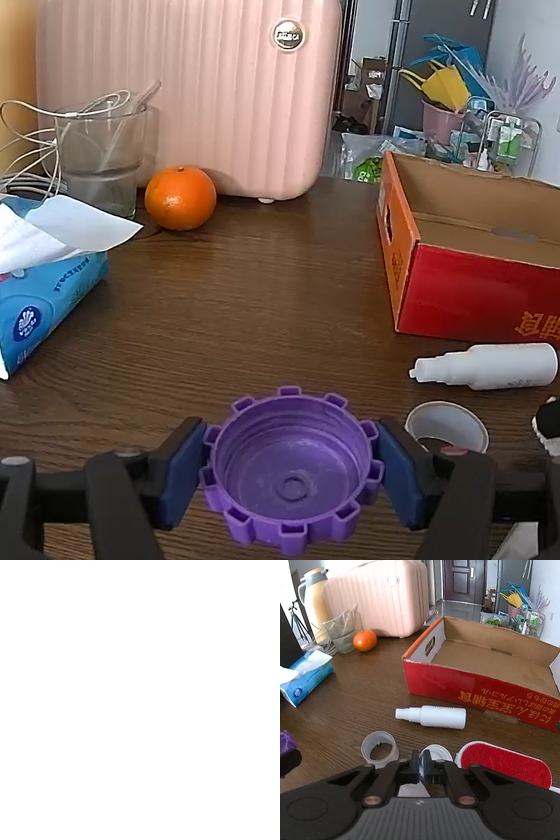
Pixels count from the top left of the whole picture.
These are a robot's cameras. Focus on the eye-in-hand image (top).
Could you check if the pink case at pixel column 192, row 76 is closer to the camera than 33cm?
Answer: No
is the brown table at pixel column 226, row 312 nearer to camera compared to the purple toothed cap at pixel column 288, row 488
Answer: No
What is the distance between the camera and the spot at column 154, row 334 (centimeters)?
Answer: Approx. 32.5cm
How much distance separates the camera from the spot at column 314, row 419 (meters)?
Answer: Approx. 0.152m
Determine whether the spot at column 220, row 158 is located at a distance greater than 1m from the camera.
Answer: No
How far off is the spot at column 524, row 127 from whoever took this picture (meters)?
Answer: Approx. 1.957m
